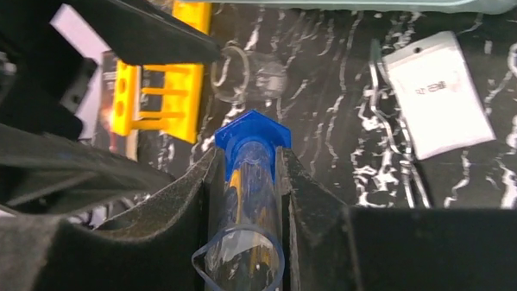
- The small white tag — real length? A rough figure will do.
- 9 cm
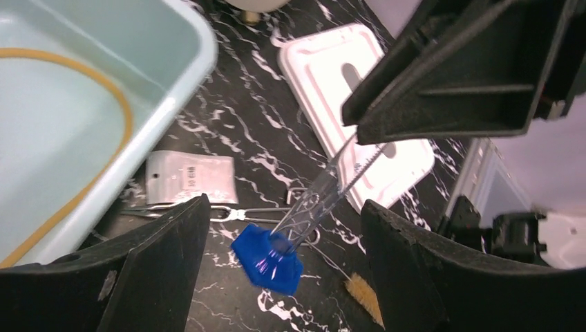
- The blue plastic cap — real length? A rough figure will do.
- 5 cm
